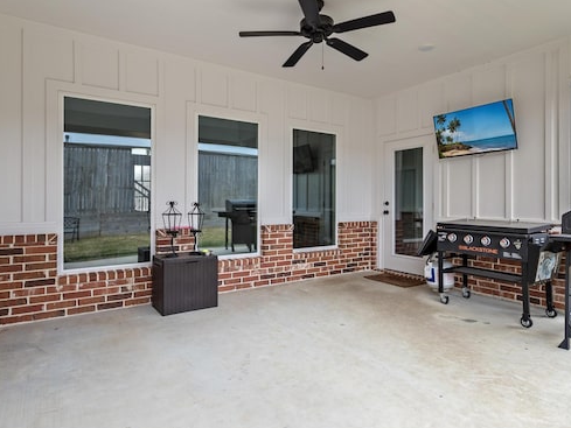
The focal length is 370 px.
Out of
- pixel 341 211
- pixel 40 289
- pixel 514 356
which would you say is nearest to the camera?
pixel 514 356

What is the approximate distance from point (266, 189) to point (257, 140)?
28.7 inches

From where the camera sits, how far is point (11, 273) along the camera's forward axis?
12.6ft

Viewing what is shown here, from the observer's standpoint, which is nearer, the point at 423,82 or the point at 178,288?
the point at 178,288

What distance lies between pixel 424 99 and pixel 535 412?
14.9 ft

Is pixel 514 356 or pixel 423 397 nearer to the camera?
pixel 423 397

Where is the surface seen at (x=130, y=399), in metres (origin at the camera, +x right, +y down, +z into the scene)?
(-0.97, 1.17, 2.38)

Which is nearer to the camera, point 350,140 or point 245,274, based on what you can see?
point 245,274

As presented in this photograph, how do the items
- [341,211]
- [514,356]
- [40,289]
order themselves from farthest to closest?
[341,211] → [40,289] → [514,356]

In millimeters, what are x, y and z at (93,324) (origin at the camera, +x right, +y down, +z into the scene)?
(-1908, 1108, 3795)

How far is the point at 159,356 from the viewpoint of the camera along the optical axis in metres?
3.02

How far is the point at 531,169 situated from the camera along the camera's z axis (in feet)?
13.9

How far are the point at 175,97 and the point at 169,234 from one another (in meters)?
1.74

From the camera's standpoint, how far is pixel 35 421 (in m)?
2.18

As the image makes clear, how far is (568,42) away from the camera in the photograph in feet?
12.7

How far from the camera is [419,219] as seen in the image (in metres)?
5.68

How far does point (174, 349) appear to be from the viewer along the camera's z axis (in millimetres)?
3152

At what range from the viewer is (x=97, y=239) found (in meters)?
4.30

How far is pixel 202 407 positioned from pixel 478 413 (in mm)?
1639

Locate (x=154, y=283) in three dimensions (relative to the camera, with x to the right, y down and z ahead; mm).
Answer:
(-1513, 813, 4367)

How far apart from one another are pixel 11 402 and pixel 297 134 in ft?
15.0

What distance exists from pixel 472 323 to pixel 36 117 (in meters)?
4.99

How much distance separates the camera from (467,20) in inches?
141
